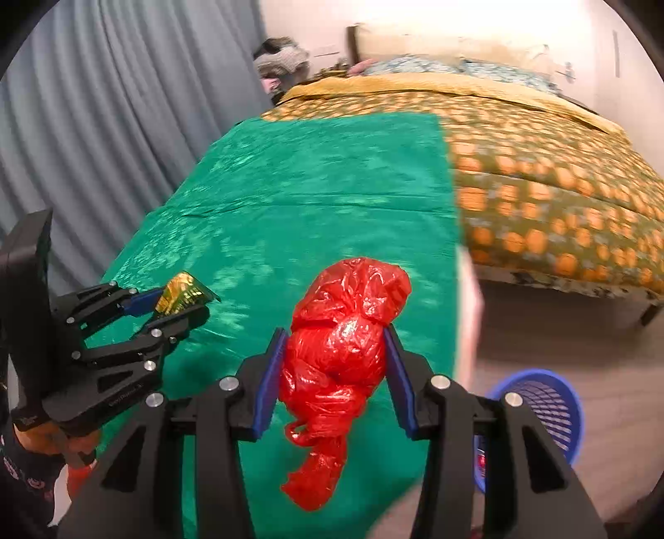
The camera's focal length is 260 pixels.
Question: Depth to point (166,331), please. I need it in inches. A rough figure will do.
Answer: approx. 6 in

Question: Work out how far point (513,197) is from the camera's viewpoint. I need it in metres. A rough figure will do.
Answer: approx. 0.38 m

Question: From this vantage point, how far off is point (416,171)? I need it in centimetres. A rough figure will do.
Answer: approx. 40 cm

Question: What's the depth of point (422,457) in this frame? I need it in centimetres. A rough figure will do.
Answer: approx. 15 cm

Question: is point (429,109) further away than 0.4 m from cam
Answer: yes

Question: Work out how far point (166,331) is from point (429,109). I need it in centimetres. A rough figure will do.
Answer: approx. 82 cm

